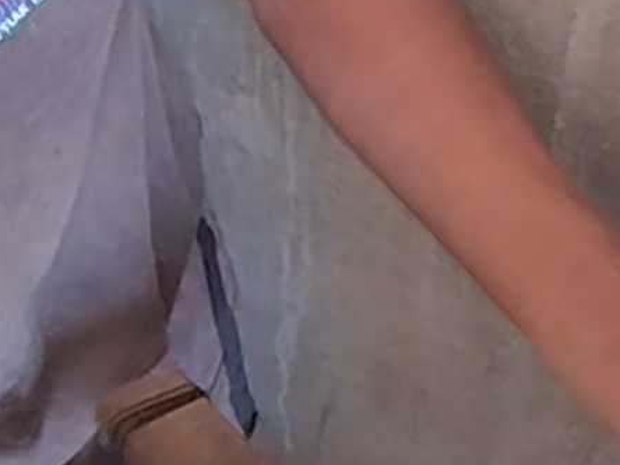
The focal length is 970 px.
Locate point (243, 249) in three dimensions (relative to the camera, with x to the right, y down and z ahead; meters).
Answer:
(-0.049, 0.012, 0.730)

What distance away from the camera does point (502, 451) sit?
0.70 metres

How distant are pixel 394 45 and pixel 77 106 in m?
0.14

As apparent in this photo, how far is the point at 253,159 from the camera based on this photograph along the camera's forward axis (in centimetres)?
66.3

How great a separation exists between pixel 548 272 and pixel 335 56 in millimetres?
129

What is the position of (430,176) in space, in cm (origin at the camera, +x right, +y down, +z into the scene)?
(5.2, -2.4, 41.3)

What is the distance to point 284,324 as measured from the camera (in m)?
0.76

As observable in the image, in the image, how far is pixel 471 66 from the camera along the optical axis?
1.300 ft

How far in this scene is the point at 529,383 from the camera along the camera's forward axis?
63.7cm

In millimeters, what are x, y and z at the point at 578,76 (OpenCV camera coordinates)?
(136, -79, 479)

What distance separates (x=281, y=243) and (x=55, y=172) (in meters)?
0.37

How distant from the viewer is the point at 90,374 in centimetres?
42.7

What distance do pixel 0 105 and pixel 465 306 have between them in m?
0.40

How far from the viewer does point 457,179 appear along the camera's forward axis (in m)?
0.41

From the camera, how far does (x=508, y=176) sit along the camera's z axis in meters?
0.39

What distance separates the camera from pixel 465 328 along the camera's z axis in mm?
639
